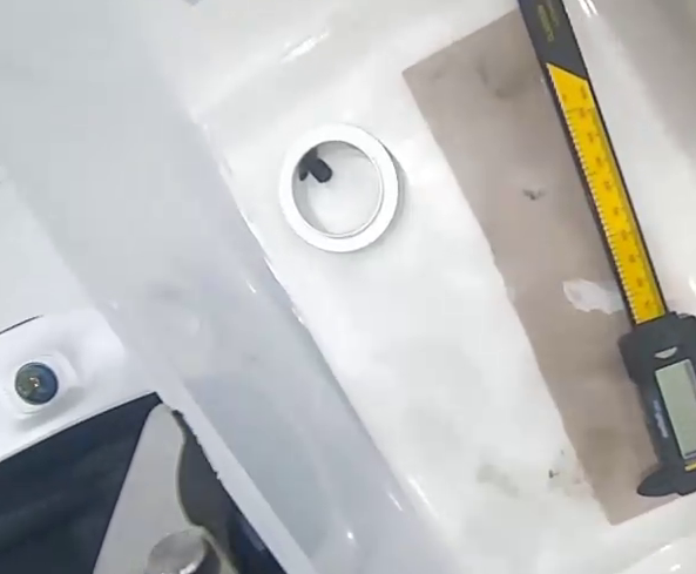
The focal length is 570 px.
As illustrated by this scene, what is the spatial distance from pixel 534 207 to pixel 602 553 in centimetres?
15.8

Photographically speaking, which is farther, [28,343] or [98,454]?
[98,454]

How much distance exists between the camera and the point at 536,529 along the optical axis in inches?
9.13

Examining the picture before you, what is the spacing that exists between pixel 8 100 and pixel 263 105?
0.315 ft

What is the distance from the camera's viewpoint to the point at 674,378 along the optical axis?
19.9 centimetres

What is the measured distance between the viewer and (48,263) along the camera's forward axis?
111.5 cm

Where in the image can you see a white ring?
[336,186]

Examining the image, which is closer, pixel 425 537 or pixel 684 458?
pixel 684 458

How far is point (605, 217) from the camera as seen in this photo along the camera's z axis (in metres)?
0.21

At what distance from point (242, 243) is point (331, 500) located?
0.383 ft

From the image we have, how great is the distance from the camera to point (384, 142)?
24.5 cm

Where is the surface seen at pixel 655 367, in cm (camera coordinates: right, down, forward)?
(12.0, 3.0, 20.2)

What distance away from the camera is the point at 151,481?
0.10m

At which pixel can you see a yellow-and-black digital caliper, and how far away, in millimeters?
(603, 198), 214 millimeters

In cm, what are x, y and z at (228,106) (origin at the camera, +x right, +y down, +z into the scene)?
(-4.8, -7.4, 26.2)

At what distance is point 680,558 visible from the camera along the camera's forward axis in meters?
0.21

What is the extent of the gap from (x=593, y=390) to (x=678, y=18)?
5.74 inches

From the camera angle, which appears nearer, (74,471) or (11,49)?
(11,49)

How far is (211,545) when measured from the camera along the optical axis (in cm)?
8.5
